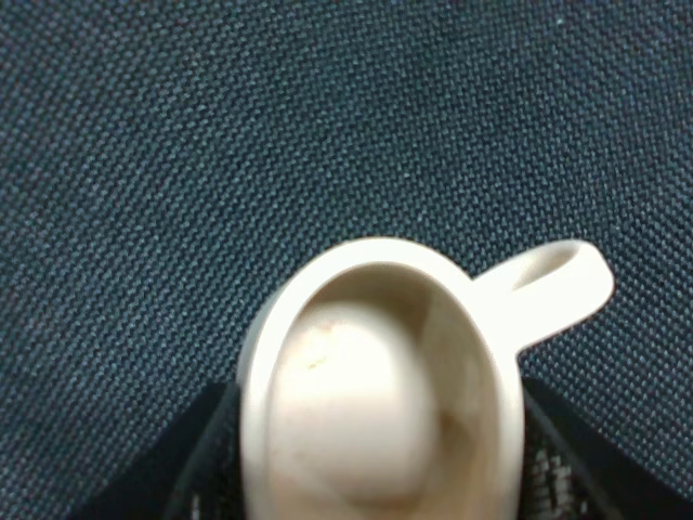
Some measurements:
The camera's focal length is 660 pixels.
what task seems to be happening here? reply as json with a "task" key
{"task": "grasping or holding a mug over dark fabric"}
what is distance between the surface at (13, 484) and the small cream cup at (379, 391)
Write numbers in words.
eight centimetres
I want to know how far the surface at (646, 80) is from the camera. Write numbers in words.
thirteen centimetres
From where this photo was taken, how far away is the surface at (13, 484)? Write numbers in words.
thirteen centimetres
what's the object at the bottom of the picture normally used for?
holding drinks
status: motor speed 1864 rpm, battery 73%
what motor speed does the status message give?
the motor speed is 1864 rpm.
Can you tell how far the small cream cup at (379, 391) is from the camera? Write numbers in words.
twelve centimetres
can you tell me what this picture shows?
a pale cream mug with a handle sits at the bottom of the frame against dark woven fabric, with dark gripper parts on either side of it.
